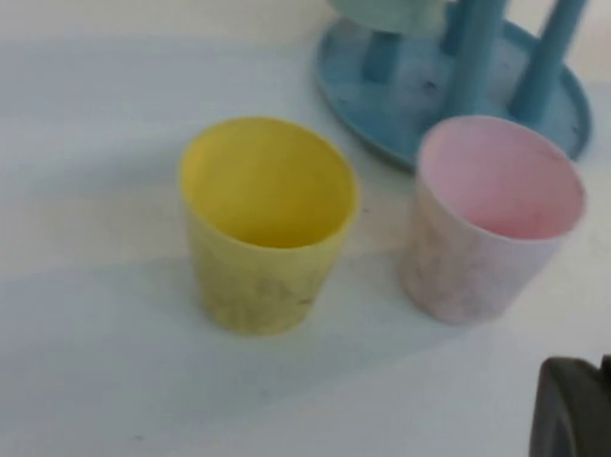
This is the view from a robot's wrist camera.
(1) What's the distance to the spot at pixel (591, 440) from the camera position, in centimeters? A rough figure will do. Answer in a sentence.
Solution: From the lens, the spot at pixel (591, 440) is about 9 centimeters away.
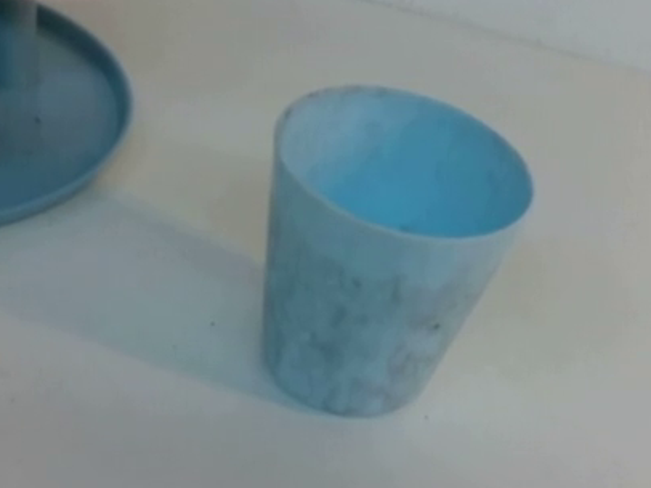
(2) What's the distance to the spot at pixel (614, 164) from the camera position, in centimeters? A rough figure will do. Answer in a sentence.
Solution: From the lens, the spot at pixel (614, 164) is about 51 centimeters away.
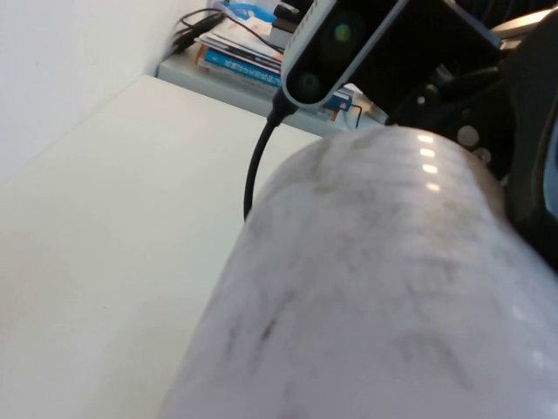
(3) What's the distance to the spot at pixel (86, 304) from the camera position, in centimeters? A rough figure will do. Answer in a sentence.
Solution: From the lens, the spot at pixel (86, 304) is about 49 centimeters away.
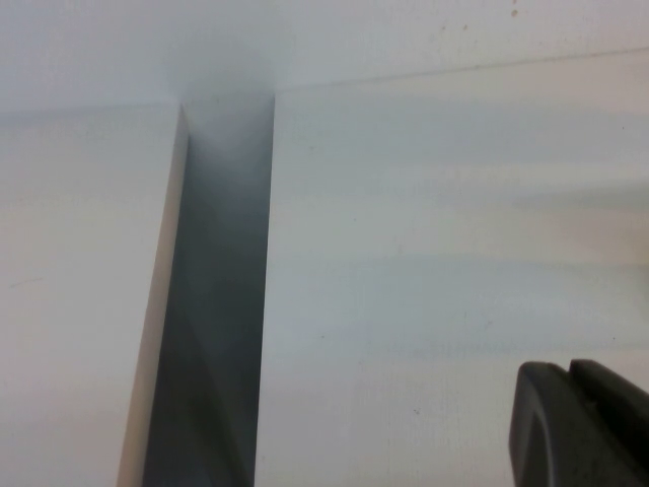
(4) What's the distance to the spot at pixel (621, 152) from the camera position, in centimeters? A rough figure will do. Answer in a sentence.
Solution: From the lens, the spot at pixel (621, 152) is about 46 centimeters away.
